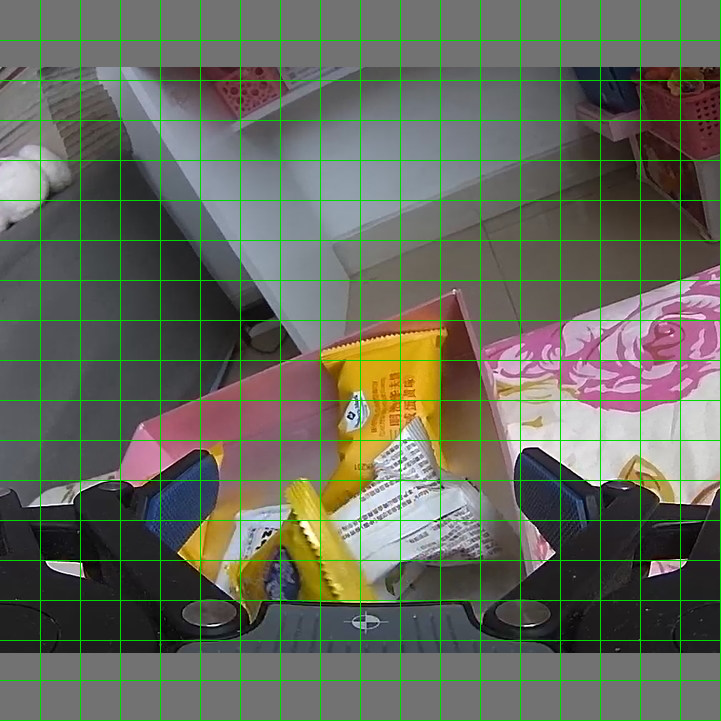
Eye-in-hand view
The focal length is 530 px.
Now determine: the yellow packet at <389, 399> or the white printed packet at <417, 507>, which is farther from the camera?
the yellow packet
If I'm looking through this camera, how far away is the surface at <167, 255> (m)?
0.96 m
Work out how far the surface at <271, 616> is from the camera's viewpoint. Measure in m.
0.05 m
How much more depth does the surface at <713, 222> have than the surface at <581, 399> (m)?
0.44 m
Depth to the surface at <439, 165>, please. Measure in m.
1.04 m
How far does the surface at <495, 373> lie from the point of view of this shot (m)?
0.30 m
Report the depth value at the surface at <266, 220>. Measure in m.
0.85 m
